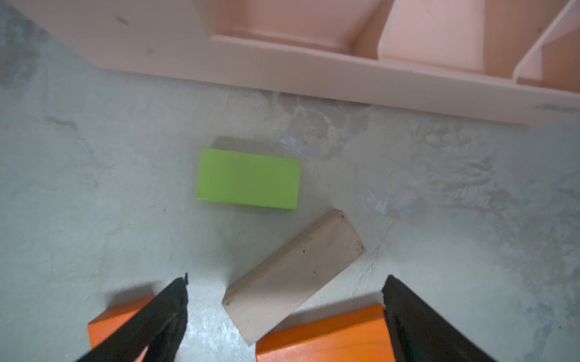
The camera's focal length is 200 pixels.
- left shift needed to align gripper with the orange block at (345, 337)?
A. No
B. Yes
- A.
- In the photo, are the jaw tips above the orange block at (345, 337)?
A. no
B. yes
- B.
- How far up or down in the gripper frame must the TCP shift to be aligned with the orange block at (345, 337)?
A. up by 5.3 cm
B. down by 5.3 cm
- B.
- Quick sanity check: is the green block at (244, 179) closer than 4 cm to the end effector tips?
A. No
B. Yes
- A.
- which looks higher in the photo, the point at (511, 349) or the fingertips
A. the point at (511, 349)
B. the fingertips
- B.
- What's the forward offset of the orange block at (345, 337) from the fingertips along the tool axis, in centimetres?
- 1.1 cm
